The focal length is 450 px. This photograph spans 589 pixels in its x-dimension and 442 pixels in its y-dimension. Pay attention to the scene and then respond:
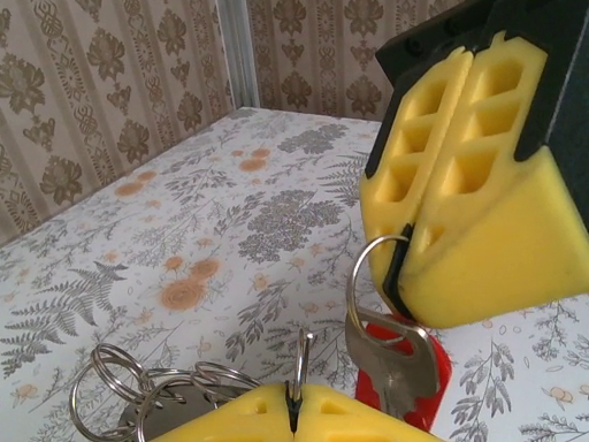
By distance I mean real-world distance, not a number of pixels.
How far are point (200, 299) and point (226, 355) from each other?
7.9 cm

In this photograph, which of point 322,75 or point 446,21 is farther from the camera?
point 322,75

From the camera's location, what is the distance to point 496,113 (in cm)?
9.6

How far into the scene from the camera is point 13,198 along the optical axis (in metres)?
0.583

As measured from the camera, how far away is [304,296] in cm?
42.0

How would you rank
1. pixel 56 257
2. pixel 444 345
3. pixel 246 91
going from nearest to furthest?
pixel 444 345, pixel 56 257, pixel 246 91

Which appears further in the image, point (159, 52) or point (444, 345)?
point (159, 52)

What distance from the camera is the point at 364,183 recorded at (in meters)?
0.121

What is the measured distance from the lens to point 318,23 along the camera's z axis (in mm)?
796

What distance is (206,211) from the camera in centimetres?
57.1

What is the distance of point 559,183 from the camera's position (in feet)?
0.271

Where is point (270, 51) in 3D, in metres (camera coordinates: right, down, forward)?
(-0.046, -0.325, 0.875)

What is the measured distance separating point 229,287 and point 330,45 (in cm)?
53.7

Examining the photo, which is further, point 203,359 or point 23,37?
point 23,37

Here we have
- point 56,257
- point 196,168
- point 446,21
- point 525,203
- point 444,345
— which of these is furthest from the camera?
point 196,168

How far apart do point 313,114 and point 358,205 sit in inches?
15.73

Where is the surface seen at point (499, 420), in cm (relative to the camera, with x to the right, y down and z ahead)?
(14.0, 13.6, 29.9)

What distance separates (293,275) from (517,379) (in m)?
0.214

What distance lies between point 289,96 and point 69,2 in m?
0.422

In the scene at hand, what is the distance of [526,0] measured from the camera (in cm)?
10.5

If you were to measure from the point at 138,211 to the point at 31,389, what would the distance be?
0.278 m

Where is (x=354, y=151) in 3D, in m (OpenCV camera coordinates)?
(0.090, -0.103, 0.677)

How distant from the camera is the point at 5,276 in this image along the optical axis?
1.607 feet
